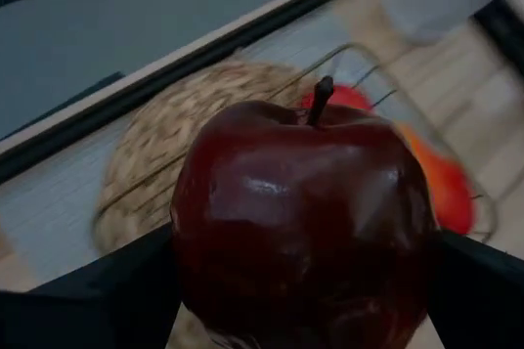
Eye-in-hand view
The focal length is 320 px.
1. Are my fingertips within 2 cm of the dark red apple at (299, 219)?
Nope.
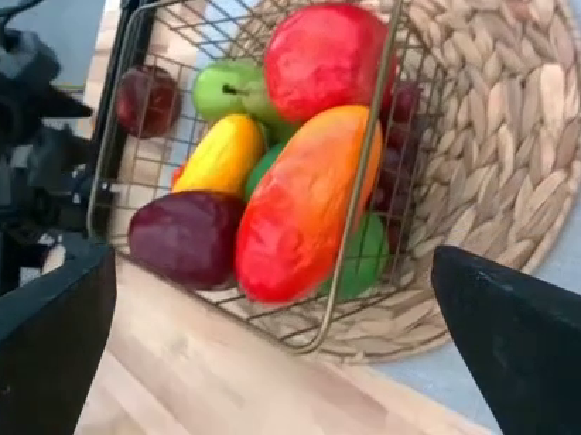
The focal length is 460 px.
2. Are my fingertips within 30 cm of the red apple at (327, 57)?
Yep.
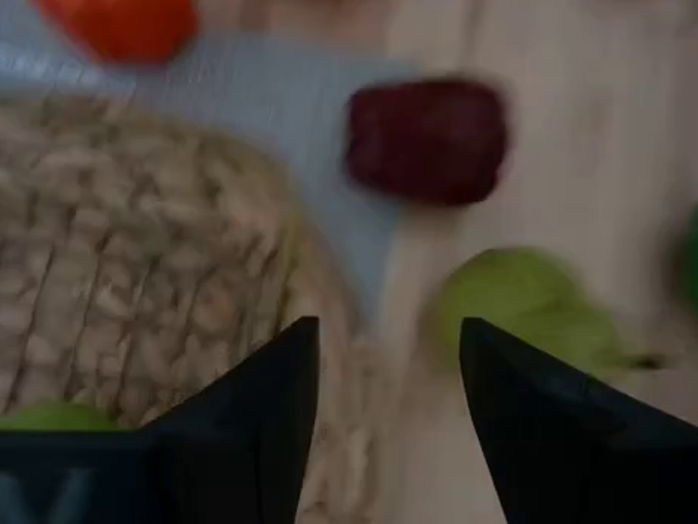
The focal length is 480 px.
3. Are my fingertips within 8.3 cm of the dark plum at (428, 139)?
Nope.
